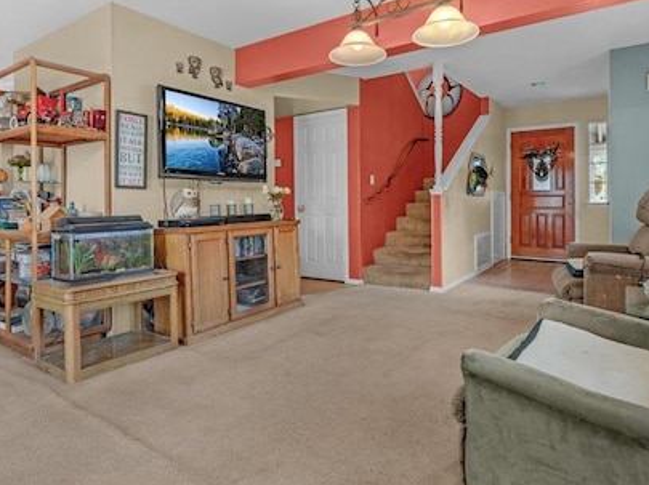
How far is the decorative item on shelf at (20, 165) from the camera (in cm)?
371.4
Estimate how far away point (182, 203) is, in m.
3.637
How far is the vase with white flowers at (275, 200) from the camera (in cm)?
419.3
